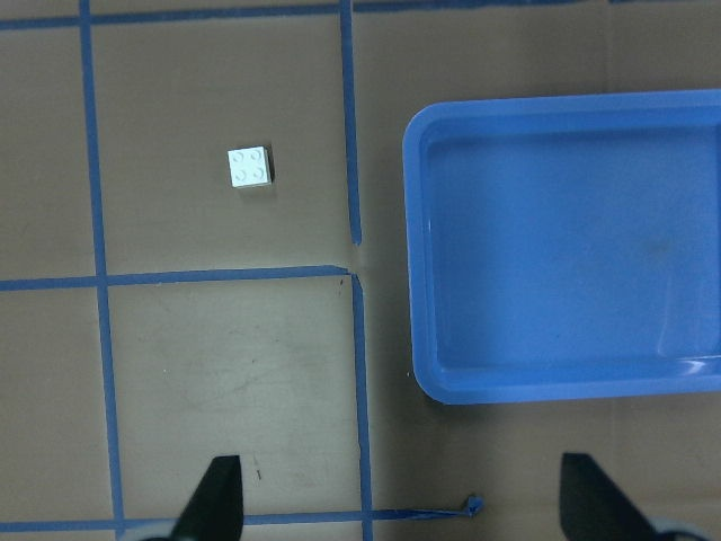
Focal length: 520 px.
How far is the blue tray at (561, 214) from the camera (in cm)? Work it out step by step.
True size ≈ 26.2 cm
Opposite edges: (560, 96), (575, 397)
Size in the image = √((575 − 560)² + (397 − 96)²) = 301 px
Distance = focal length × true size / size in the image = 520 × 26.2 / 301 = 45.3 cm
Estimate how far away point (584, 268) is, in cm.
48.7
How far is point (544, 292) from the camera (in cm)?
48.9
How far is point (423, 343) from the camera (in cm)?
46.0
